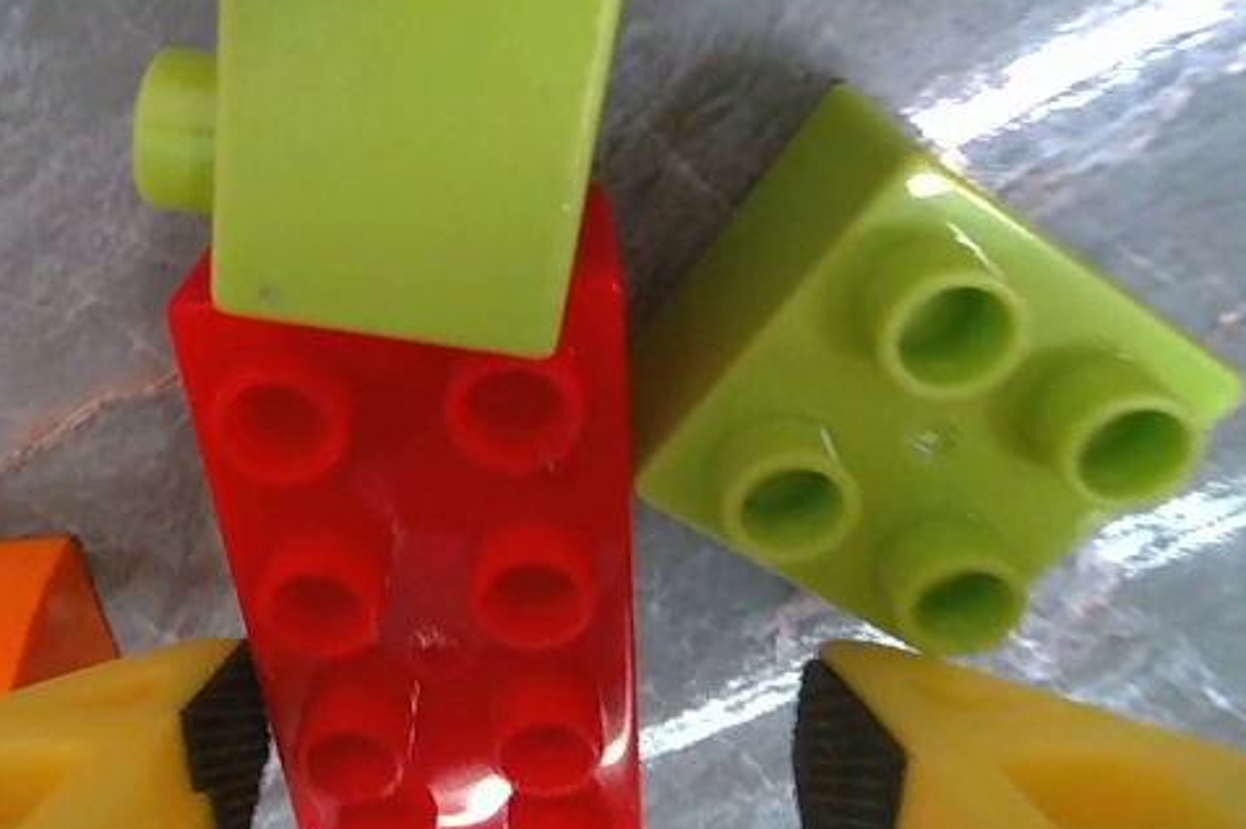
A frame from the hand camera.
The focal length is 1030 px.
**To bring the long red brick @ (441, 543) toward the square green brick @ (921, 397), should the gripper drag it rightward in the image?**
yes

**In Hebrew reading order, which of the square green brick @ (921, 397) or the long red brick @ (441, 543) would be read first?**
the square green brick

